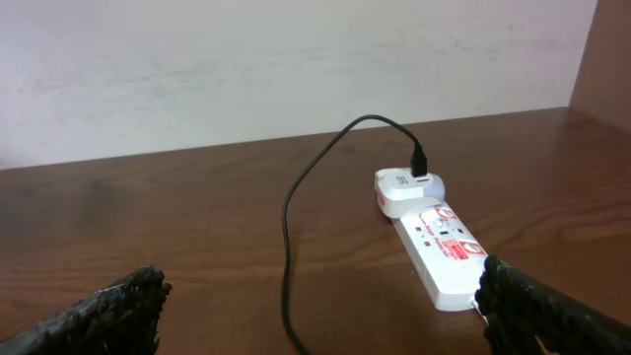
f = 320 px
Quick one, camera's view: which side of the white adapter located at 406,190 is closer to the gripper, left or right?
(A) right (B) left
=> (B) left
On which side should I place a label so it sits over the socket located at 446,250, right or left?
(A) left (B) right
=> (B) right
